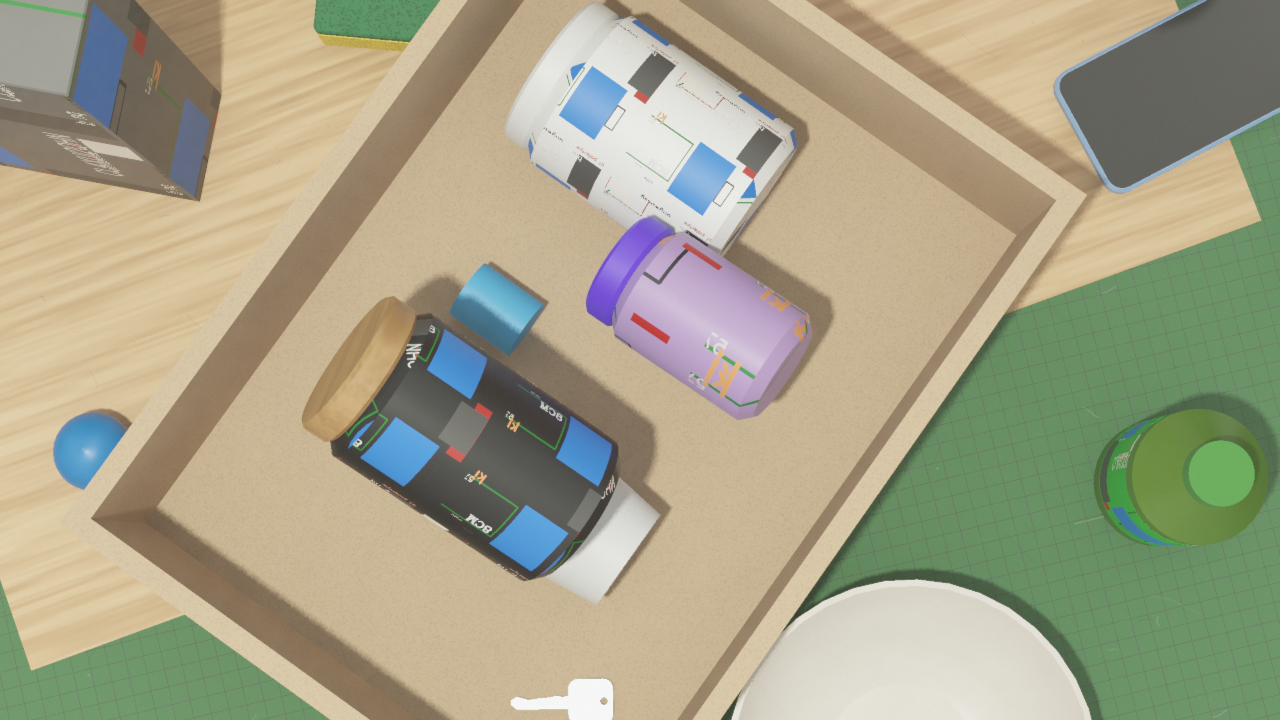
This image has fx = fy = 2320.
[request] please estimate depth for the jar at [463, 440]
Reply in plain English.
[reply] Roughly 102.2 cm from the viewpoint.
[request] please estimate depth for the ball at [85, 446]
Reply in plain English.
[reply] Roughly 115.3 cm from the viewpoint.
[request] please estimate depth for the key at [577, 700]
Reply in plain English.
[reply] Roughly 117.4 cm from the viewpoint.
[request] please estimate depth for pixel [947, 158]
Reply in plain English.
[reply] Roughly 114.3 cm from the viewpoint.
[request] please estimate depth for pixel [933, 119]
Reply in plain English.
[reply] Roughly 109.2 cm from the viewpoint.
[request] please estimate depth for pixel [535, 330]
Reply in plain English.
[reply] Roughly 119.4 cm from the viewpoint.
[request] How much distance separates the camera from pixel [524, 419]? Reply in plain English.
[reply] About 103.5 cm.
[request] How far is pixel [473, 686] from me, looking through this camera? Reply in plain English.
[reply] Pixel [473, 686] sits about 117.8 cm away.
